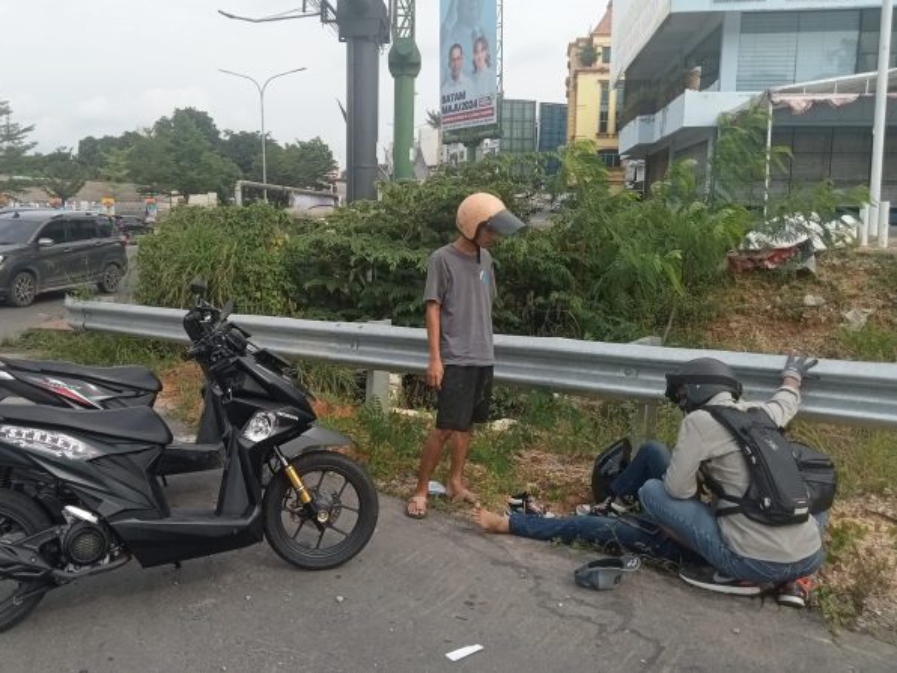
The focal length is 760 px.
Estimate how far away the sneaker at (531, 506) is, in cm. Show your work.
Opposite edges: (507, 504), (554, 513)
Physical size across the view ≈ 25.7 cm
Size in pixels = √((554 − 507)² + (513 − 504)²) = 48 px
Distance = focal length × physical size ÷ size in pixels = 760 × 25.7 ÷ 48 = 406.9 cm
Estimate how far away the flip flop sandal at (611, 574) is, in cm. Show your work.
Opposite edges: (573, 576), (640, 567)
Physical size across the view ≈ 29.9 cm
Size in pixels = √((640 − 573)² + (576 − 567)²) = 68 px
Distance = focal length × physical size ÷ size in pixels = 760 × 29.9 ÷ 68 = 334.2 cm
